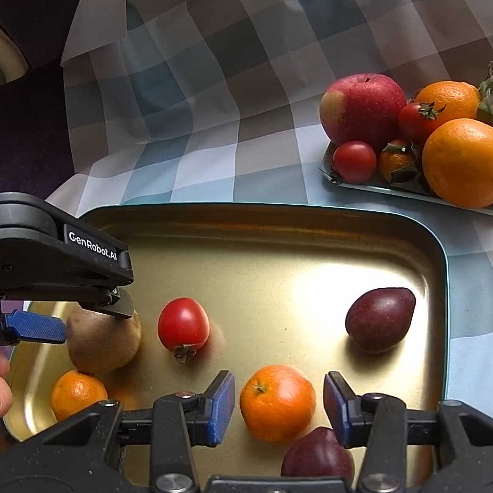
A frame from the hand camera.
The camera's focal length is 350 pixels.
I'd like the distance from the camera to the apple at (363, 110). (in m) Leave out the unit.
0.223

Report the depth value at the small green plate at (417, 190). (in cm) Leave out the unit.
23.2

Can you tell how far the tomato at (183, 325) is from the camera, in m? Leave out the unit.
0.195

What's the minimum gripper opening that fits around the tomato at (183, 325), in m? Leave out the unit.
0.033

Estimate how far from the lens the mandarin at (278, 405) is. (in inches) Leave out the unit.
6.4

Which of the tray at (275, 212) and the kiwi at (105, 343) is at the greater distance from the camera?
tray

